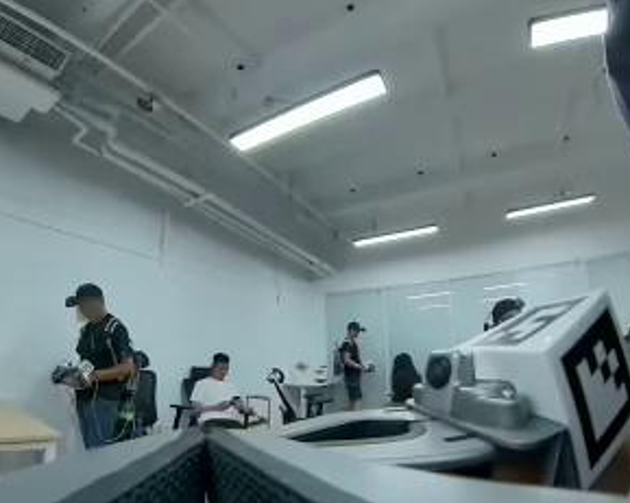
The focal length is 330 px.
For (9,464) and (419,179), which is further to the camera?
(419,179)

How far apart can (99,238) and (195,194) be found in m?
1.057

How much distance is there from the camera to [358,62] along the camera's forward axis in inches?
111.81

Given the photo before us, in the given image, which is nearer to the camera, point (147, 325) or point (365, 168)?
point (147, 325)

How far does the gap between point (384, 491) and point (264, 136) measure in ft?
8.512

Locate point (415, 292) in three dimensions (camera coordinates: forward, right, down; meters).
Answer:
(5.551, 1.640, 0.655)

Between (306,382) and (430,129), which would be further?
(306,382)

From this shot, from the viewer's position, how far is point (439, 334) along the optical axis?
5152 mm

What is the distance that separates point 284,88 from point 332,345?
4.210m

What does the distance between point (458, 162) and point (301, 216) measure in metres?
2.412

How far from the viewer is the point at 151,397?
8.145 ft

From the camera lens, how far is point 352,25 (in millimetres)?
2462

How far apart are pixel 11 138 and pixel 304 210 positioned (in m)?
4.101

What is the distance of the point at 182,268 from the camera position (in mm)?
3325

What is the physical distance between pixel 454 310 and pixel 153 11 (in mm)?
5307

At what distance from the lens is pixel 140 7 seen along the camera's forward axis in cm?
178.5

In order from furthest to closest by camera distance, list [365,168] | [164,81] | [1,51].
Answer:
1. [365,168]
2. [164,81]
3. [1,51]

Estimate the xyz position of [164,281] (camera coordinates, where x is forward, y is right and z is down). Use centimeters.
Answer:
(305.7, -149.0, 31.0)

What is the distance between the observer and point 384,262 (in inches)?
234.15

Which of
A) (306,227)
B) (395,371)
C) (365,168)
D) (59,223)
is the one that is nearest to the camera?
(59,223)

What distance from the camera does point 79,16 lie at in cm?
162.9

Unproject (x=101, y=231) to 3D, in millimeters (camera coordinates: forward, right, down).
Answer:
(2464, -1840, -192)

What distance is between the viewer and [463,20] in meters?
2.488
